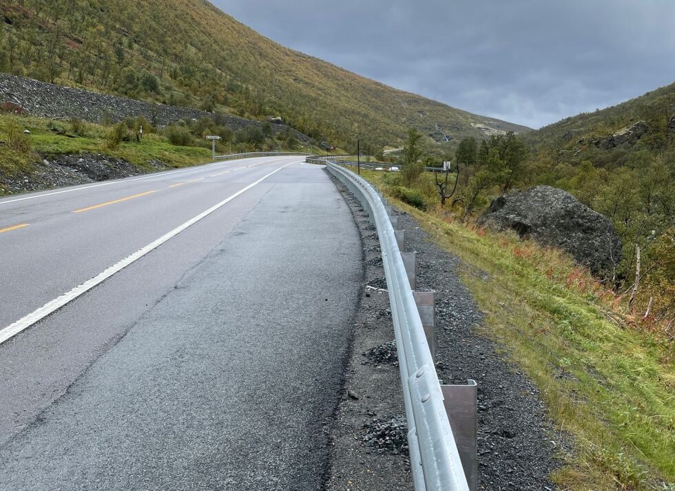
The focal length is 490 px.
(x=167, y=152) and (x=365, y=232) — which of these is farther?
(x=167, y=152)

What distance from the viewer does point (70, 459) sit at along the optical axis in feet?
8.20

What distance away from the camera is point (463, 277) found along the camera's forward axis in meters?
6.92

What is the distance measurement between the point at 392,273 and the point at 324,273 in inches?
79.9

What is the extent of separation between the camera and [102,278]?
5.81 metres

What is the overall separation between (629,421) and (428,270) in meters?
3.42

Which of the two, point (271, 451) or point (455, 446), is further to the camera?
point (271, 451)

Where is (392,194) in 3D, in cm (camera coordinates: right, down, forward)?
(253, -233, 2233)

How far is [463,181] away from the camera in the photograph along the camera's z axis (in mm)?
49906

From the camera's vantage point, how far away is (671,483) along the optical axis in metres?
2.96

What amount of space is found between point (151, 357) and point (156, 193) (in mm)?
12703

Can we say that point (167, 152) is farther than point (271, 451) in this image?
Yes

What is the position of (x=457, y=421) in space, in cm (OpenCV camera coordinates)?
(46, 68, 188)

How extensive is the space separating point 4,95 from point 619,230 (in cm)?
4167

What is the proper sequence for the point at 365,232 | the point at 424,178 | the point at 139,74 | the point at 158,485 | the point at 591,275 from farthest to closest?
the point at 139,74 > the point at 424,178 > the point at 591,275 > the point at 365,232 > the point at 158,485

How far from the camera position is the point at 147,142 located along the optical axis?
35.3 m

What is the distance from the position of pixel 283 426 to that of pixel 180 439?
1.87 feet

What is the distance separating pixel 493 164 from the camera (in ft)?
178

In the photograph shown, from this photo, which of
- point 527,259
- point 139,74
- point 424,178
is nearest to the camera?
point 527,259

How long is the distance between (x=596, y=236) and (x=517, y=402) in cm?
1709

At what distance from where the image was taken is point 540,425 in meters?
2.93

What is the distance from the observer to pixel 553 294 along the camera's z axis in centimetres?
943

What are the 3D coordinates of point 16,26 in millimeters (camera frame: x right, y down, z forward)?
(-37971, -25883, 57750)
